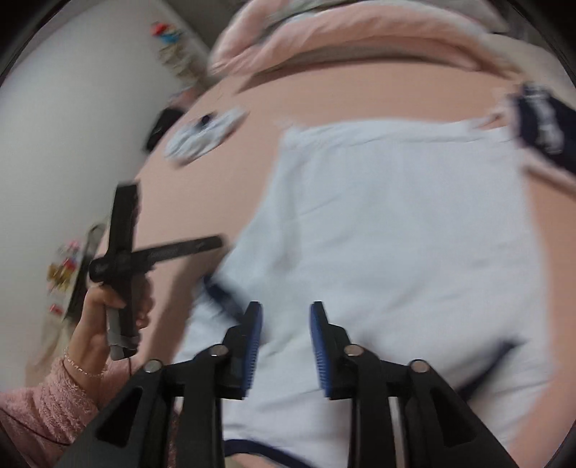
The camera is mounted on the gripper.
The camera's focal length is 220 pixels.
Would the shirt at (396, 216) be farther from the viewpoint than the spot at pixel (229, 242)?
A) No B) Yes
A)
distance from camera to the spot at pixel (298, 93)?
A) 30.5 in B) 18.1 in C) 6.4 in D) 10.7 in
B)
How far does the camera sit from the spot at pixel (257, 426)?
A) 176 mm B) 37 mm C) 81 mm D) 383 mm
A)
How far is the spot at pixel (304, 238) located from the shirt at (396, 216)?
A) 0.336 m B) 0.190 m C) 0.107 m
C)
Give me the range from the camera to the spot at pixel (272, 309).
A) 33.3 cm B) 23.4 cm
B)
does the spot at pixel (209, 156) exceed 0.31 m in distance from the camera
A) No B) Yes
B)
